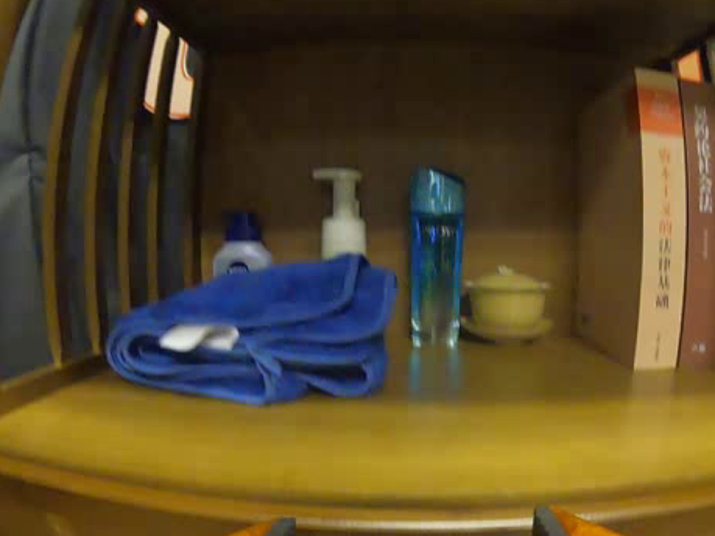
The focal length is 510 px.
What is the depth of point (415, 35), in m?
0.497
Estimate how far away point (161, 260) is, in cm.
46.3
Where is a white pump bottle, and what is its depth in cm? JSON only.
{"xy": [341, 212], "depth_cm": 50.9}
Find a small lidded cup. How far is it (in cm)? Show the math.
Pixel: (507, 301)
Edges: (464, 304), (545, 304)
Apparent size = 545 - 464 = 81 px
Physical size ≈ 7.8 cm
Depth = focal length * physical size / apparent size = 510 * 7.8 / 81 = 49.1 cm
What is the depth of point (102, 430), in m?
0.243
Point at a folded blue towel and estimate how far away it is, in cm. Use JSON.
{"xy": [264, 335], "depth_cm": 30.8}
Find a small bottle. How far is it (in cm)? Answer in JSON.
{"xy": [242, 243], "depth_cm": 50.6}
